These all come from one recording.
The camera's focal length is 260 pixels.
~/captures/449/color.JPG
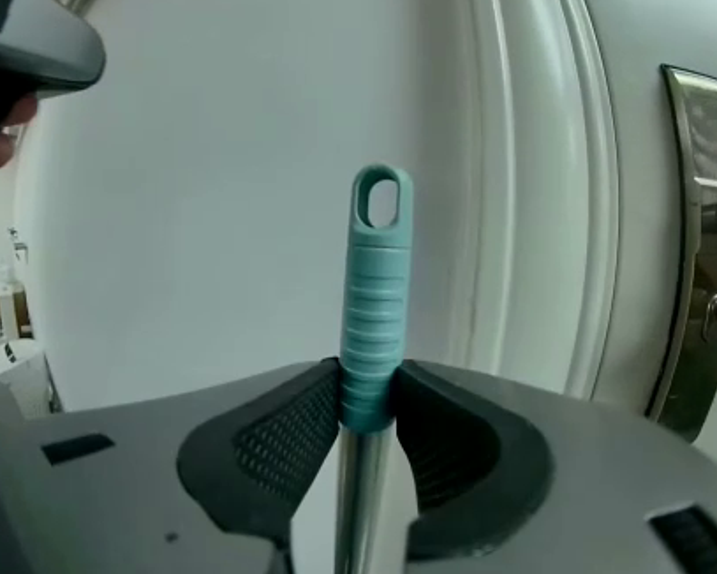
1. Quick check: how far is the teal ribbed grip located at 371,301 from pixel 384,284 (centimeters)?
0.8 cm or so.
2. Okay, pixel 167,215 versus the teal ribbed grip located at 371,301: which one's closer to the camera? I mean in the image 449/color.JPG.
the teal ribbed grip located at 371,301
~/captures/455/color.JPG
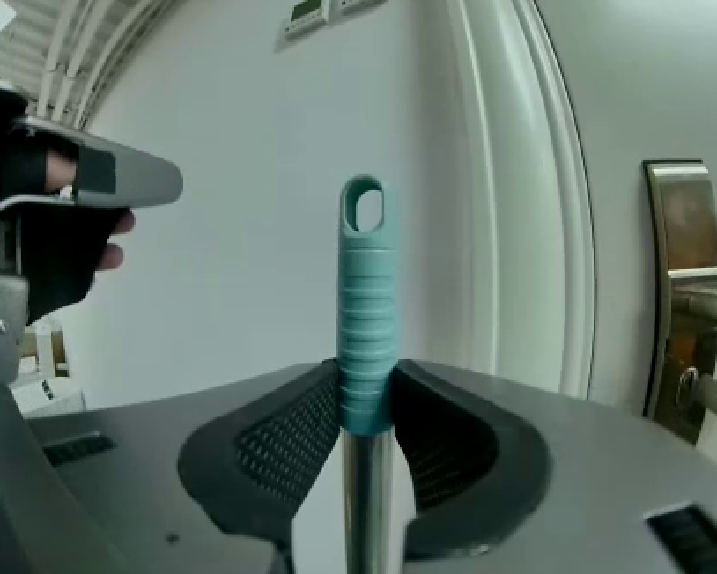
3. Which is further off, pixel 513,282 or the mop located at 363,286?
Pixel 513,282, I'd say.
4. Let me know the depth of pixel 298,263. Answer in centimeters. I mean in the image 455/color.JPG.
32.5 cm or so.
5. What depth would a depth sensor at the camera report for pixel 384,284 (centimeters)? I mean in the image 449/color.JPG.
That's 9.6 cm.
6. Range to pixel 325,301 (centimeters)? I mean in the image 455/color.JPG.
Roughly 30.8 cm from the viewpoint.
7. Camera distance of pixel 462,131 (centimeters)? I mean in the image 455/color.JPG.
Its depth is about 22.3 cm.
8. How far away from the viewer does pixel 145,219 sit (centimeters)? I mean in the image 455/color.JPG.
The depth is 58.2 cm.
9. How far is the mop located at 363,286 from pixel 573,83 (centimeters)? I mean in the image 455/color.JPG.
Somewhere around 29.3 cm.
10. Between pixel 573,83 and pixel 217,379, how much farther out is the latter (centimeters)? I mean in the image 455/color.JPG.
It's 25.3 cm farther away.
